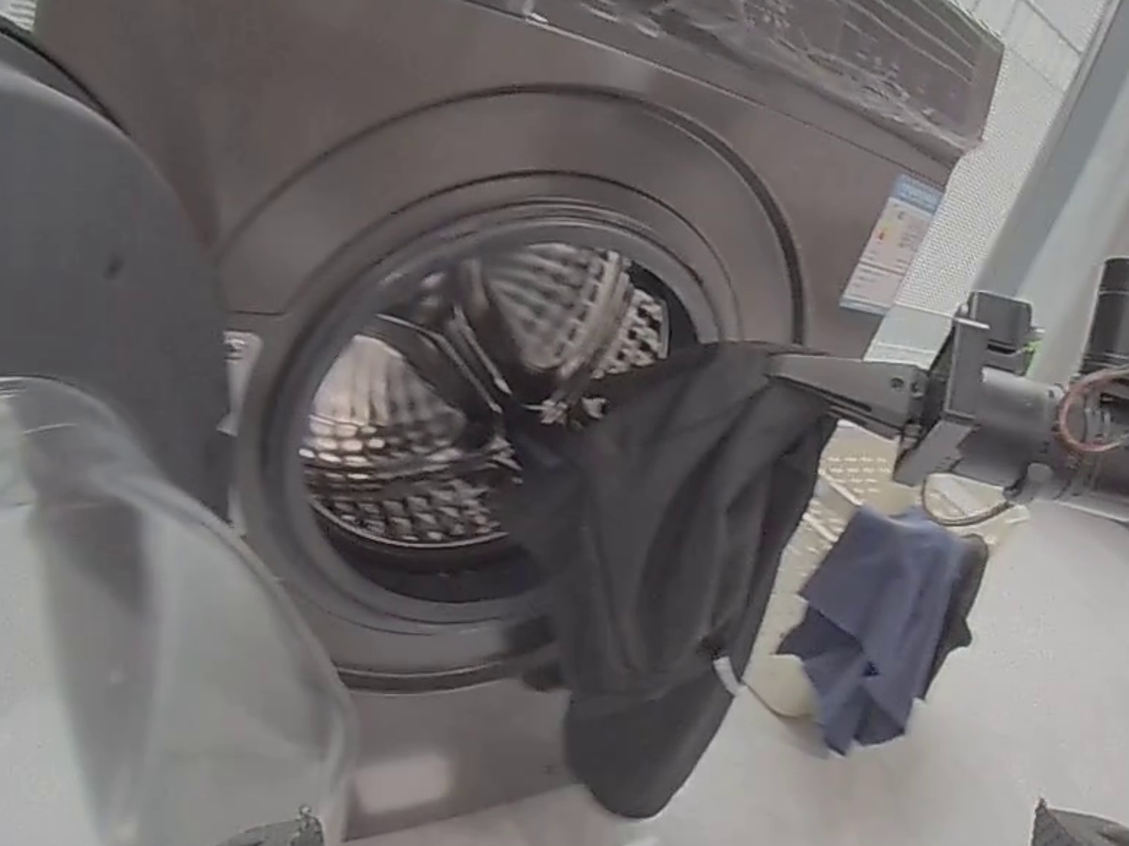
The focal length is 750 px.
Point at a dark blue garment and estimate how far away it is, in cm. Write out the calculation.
Position in the image: (883, 613)
Edges: (809, 721), (945, 526)
Size in pixels = √((945 − 809)² + (721 − 526)²) = 238 px
Physical size ≈ 28.5 cm
Distance = focal length × physical size ÷ size in pixels = 750 × 28.5 ÷ 238 = 89.8 cm
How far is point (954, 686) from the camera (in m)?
1.22
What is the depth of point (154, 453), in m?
0.24
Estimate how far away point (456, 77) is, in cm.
32.3
